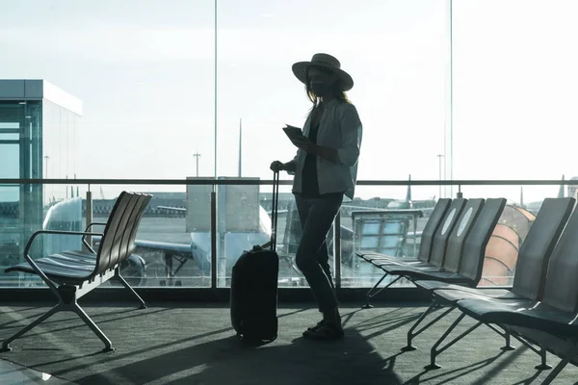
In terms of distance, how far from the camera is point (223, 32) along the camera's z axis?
8367 millimetres

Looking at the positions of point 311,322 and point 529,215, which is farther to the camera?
point 529,215

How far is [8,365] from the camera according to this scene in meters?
3.66

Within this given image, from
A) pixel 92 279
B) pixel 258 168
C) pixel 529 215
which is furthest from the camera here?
pixel 258 168

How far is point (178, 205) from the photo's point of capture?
20.1 ft

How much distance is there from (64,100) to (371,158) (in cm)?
336

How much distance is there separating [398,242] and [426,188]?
0.52 meters

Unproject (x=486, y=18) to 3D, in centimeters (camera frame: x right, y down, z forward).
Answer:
(203, -178, 852)

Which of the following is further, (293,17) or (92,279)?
(293,17)

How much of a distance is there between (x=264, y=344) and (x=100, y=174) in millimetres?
4376

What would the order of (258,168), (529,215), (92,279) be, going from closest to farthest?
(92,279), (529,215), (258,168)

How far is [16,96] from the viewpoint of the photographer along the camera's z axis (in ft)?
30.5

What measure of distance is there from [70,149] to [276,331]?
534 centimetres

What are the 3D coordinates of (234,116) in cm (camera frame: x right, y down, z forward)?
(-55, -77, 848)

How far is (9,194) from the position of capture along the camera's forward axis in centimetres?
592

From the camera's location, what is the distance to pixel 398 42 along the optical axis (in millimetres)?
8844

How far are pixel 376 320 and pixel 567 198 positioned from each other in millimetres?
2027

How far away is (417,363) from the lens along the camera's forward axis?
3.73 meters

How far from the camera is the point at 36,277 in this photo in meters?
6.05

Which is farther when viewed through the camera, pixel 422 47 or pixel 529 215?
pixel 422 47

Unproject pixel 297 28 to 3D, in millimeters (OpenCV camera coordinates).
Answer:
(84, -1690, 8555)

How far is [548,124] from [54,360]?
6449 mm

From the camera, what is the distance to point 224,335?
450 centimetres
